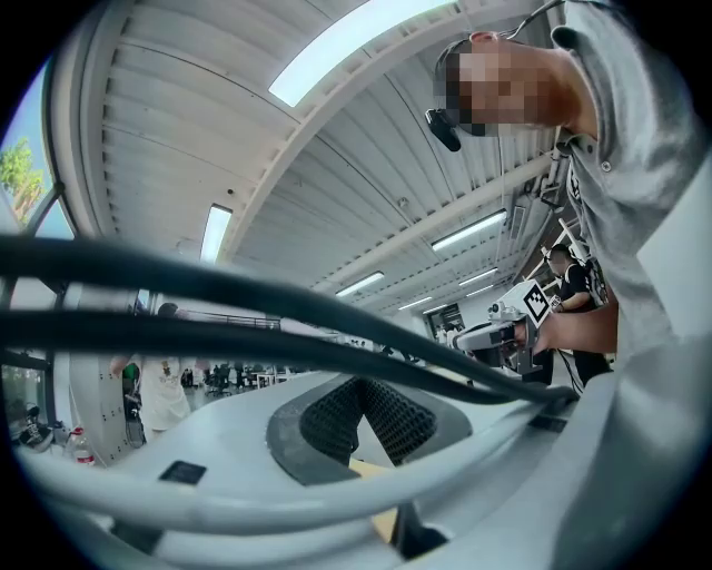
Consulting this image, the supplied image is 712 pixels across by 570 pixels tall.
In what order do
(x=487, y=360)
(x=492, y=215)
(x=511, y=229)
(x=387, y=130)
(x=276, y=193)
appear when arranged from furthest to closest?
(x=511, y=229) > (x=492, y=215) > (x=276, y=193) > (x=387, y=130) > (x=487, y=360)

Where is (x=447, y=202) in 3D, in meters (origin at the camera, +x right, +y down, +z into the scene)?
(1.194, -1.128, 2.039)

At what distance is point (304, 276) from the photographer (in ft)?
10.476

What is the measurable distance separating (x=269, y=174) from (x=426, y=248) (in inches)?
110.82

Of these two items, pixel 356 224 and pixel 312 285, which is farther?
pixel 312 285

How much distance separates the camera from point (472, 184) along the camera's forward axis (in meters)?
1.768

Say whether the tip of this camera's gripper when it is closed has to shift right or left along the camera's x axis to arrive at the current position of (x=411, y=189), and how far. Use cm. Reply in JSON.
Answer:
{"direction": "right", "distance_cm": 58.2}

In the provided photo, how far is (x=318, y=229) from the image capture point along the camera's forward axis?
2.142 m

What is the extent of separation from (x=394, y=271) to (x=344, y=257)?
133.1cm

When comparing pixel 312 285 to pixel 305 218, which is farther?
pixel 312 285

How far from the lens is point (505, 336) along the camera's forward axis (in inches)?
8.59

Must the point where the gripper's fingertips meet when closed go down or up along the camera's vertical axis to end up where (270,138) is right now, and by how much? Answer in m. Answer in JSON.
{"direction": "up", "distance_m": 1.221}

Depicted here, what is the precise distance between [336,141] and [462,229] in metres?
1.972

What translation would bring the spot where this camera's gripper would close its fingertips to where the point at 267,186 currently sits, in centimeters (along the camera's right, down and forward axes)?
(-81.7, -89.7, 111.9)

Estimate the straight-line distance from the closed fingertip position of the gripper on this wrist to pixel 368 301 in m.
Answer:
4.534

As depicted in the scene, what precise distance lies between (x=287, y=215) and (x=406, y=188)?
1425 millimetres

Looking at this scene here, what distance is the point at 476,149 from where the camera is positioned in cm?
131.0

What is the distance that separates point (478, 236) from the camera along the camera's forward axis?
300.1cm

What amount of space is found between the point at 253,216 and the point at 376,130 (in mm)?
1406

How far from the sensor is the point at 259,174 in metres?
1.255

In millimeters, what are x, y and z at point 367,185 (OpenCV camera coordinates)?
(71, -1058, 1655)

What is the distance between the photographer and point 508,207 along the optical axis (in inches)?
85.85

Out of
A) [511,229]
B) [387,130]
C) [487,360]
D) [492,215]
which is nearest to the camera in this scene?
[487,360]

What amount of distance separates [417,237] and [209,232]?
2.638 meters

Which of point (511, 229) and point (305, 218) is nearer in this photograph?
point (305, 218)

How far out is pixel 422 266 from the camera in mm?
3804

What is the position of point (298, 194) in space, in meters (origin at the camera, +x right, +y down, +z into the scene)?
(-0.652, -0.939, 1.582)
